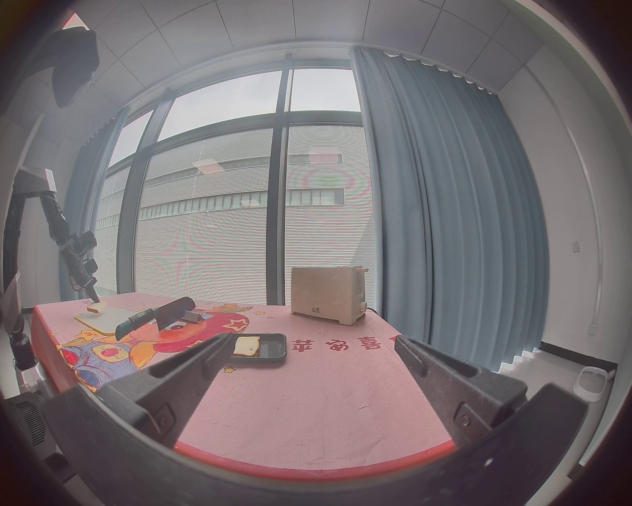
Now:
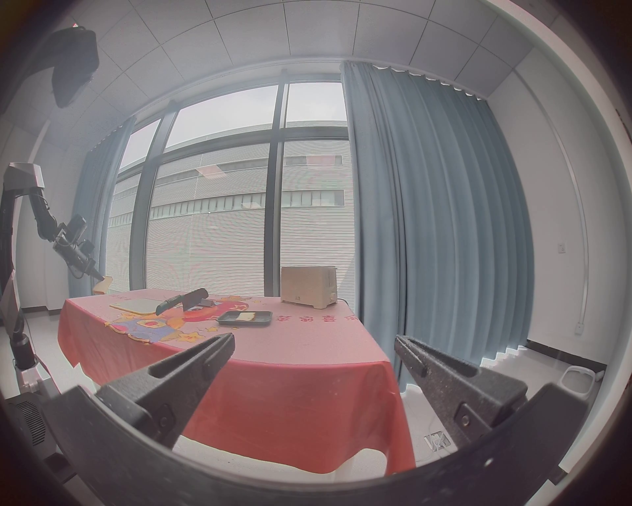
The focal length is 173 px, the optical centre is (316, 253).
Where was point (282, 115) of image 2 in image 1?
[287, 102]
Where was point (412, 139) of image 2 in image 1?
[431, 128]
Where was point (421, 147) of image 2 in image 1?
[440, 137]
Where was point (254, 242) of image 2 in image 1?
[255, 244]
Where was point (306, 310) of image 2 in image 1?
[330, 327]
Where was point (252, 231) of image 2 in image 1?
[253, 230]
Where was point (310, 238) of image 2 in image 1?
[321, 236]
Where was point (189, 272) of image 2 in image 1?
[181, 276]
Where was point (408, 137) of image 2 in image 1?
[426, 126]
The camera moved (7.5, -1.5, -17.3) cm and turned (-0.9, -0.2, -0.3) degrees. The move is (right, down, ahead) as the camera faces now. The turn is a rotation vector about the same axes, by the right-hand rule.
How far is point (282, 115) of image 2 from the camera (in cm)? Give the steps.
Match in image 1: (287, 102)
Lens distortion: too large to triangulate
Depth by eye ≈ 123.4 cm
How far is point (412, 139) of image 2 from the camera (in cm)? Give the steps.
Match in image 1: (431, 128)
Lens distortion: too large to triangulate
Depth by eye ≈ 103.4 cm
